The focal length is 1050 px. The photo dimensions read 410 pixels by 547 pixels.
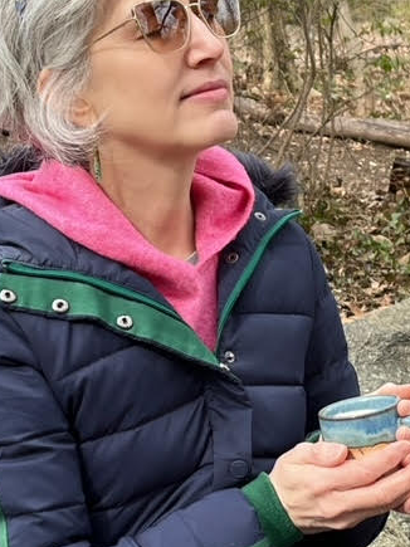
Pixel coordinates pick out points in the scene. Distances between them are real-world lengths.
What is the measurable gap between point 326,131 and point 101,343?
775 centimetres

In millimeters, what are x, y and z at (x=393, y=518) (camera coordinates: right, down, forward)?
(598, 779, 3311)

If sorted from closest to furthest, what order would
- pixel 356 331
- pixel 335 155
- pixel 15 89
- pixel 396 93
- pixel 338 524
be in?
pixel 338 524
pixel 15 89
pixel 356 331
pixel 335 155
pixel 396 93

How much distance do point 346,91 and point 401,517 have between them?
14.8 feet

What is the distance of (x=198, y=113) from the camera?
171 centimetres

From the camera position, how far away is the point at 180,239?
1.86 m

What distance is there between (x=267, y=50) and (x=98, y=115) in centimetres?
656

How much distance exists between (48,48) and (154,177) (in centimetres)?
27

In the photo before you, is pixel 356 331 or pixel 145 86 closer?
pixel 145 86

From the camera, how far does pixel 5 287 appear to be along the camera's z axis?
156 cm

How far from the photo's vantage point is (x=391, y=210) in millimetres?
7513

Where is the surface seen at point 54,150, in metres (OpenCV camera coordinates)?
(-0.25, -0.21, 1.76)

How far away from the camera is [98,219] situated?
1697 mm

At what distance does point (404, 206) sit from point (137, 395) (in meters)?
5.82

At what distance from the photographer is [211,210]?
1878mm

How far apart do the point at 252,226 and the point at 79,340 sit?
0.42 m

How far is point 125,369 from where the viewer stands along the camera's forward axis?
1604 mm

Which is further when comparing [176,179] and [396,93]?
[396,93]

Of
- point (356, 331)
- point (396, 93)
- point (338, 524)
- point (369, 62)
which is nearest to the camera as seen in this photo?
point (338, 524)

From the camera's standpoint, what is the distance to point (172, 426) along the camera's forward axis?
64.4 inches

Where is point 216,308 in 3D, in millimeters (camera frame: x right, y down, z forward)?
(21, 60, 1795)

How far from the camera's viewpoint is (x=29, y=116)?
1.79 m

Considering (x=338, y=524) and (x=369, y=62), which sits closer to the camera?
(x=338, y=524)
